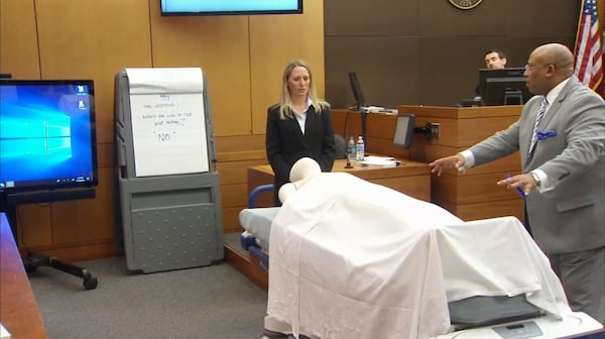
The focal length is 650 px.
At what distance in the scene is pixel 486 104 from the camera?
15.7 feet

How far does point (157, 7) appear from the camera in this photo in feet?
17.1

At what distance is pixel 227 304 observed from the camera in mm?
4109

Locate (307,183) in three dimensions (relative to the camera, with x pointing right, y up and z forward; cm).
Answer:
(2, -6, 273)

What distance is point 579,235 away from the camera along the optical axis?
288 cm

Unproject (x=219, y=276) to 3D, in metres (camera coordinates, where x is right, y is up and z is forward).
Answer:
(-0.60, -0.78, 4.70)

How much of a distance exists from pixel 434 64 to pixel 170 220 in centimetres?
365

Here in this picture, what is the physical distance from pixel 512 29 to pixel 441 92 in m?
1.12

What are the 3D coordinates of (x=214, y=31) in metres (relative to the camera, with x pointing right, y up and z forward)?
(-0.74, 1.16, 5.44)

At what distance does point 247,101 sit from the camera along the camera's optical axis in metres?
5.63

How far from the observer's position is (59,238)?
5.11 metres

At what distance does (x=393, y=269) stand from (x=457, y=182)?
2.64 meters

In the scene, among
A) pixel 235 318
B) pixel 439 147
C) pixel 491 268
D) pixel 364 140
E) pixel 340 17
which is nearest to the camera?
pixel 491 268

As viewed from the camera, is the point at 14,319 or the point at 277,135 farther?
the point at 277,135

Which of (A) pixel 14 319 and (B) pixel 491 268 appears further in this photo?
(B) pixel 491 268

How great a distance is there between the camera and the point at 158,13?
5.23 meters

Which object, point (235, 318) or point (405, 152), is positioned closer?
point (235, 318)

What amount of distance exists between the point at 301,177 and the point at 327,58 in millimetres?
3866

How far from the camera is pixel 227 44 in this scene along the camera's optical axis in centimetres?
550

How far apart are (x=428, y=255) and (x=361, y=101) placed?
444 cm

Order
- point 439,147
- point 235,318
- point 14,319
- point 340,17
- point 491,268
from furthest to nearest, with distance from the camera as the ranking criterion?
1. point 340,17
2. point 439,147
3. point 235,318
4. point 491,268
5. point 14,319

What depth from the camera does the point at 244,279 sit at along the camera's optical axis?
461 cm

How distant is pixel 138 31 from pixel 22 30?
2.80 ft
